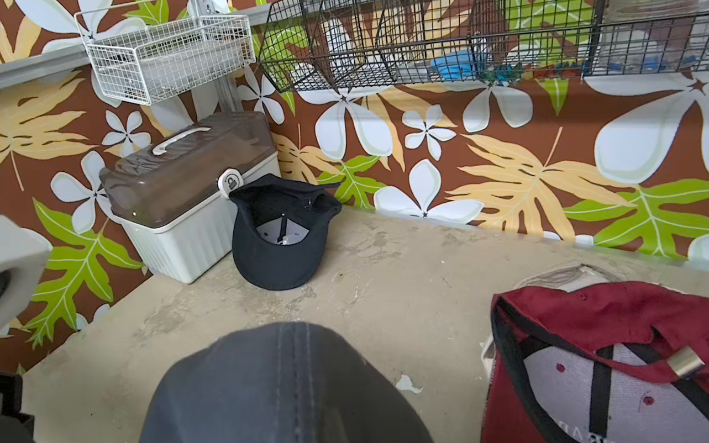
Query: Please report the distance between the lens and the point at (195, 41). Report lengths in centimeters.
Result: 76.4
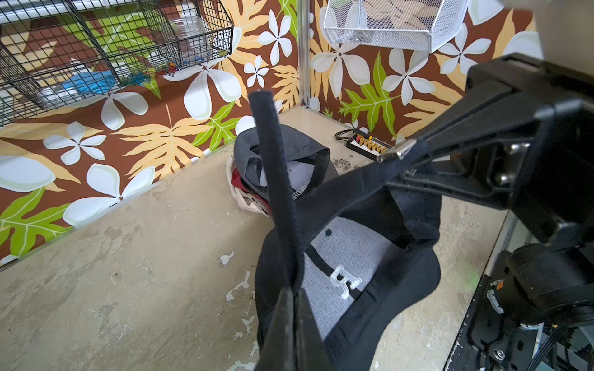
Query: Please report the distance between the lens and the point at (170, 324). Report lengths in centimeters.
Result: 36.7
